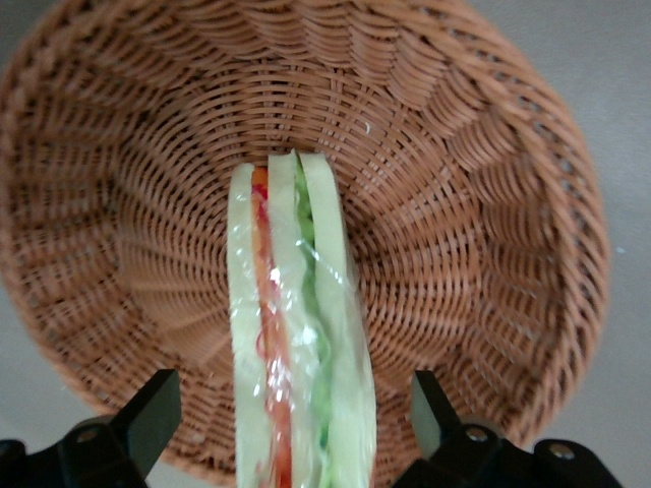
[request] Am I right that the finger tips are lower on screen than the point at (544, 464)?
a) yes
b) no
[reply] b
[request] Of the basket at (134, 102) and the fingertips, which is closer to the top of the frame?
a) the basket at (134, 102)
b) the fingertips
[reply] a
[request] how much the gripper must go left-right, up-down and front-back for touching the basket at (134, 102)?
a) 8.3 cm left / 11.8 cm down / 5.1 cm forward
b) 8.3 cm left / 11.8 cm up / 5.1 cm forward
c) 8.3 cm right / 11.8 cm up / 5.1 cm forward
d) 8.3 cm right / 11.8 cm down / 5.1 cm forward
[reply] b
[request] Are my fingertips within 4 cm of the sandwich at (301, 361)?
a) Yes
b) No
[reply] a
